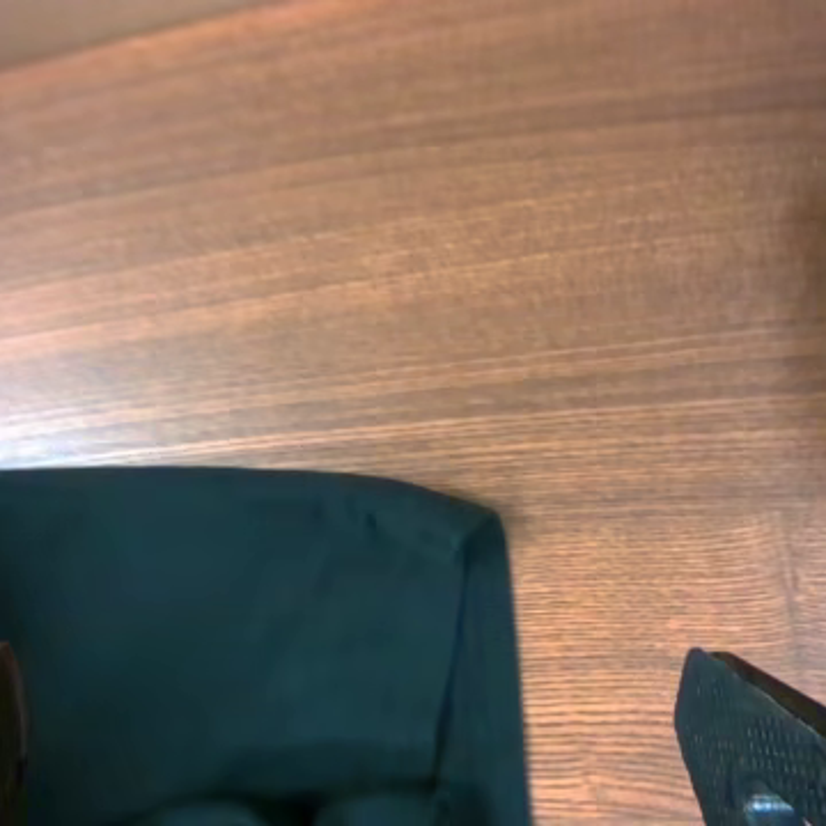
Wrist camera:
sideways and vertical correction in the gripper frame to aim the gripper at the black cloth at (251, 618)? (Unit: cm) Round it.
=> 5 centimeters to the left and 13 centimeters down
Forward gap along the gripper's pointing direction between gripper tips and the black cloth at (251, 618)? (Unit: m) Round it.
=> around 0.17 meters
